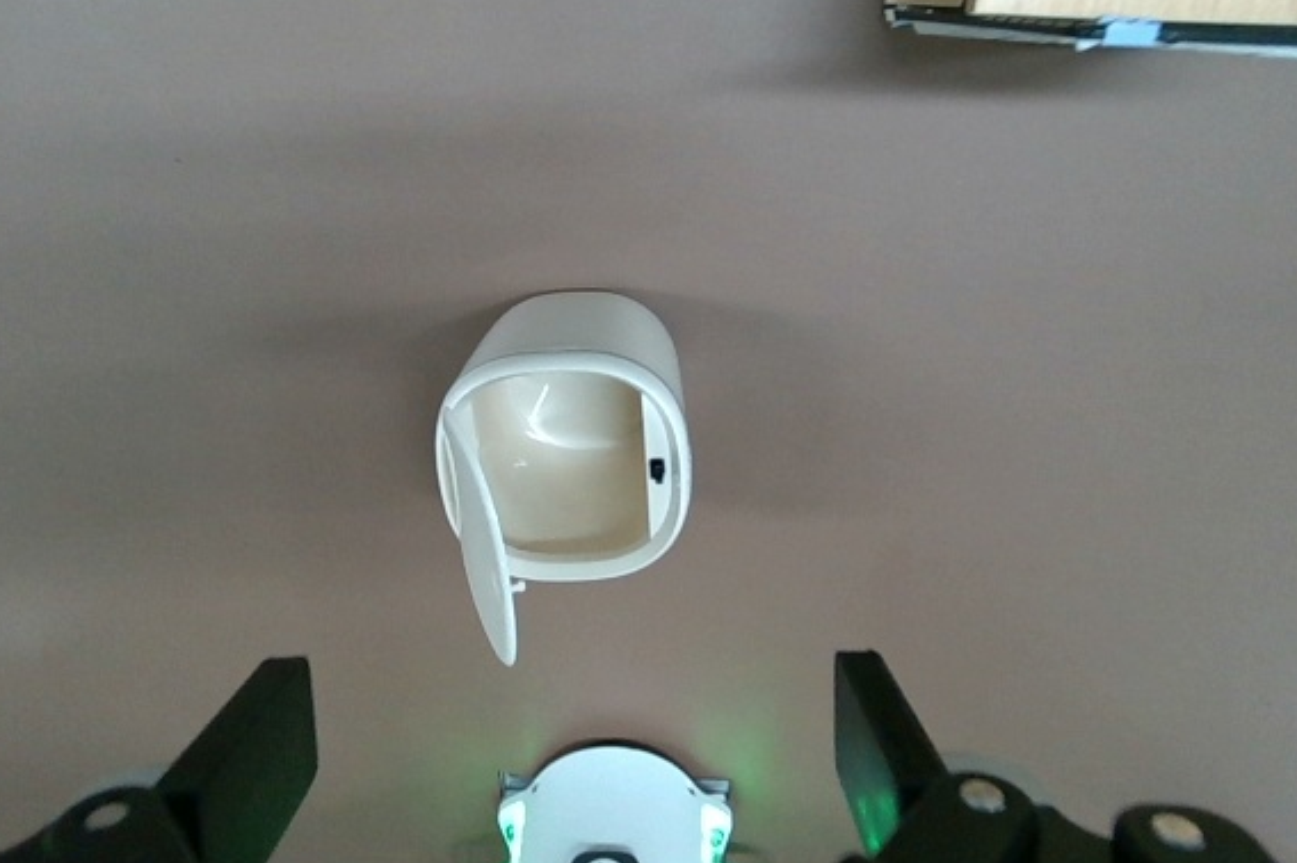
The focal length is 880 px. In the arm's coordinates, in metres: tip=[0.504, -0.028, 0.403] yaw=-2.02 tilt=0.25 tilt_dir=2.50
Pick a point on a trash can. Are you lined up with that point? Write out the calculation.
Trash can: at (565, 466)
Going straight down, the gripper lands at: (654, 184)
Error right in the picture: about -0.062 m
Error up in the picture: about -0.183 m
Picture right, in the arm's axes = (cos(yaw), sin(yaw)) = (cos(-2.02), sin(-2.02)) = (-0.434, -0.901)
Picture up, in the arm's axes = (-sin(yaw), cos(yaw)) = (0.901, -0.434)
Move = error right * picture right + error up * picture up = -0.062 * (-0.434, -0.901) + (-0.183) * (0.901, -0.434) = (-0.138, 0.135) m
Goal = tip + move = (0.504, -0.028) + (-0.138, 0.135) = (0.366, 0.107) m
Distance to move = sqrt((-0.138)^2 + 0.135^2) = 0.193 m
Lined up (within 0.02 m)? 0.193 >= 0.02, so no
